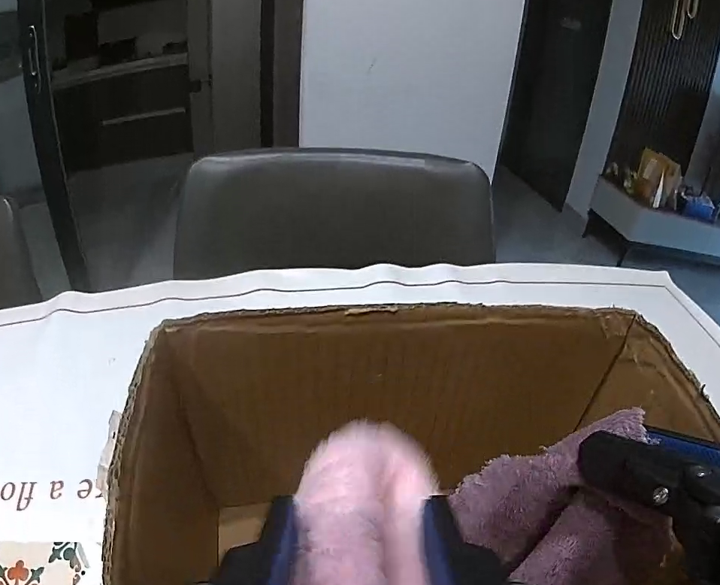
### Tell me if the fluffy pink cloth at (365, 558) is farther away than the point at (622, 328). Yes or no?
no

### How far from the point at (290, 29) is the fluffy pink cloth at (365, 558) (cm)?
Close to 119.5 centimetres.

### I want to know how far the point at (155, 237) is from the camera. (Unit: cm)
Approximately 200.2 centimetres.

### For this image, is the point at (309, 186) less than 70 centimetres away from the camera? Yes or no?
yes

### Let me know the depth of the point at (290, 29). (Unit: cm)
I'd say 102.5 centimetres.

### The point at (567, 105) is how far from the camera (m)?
Somewhere near 2.535 metres.

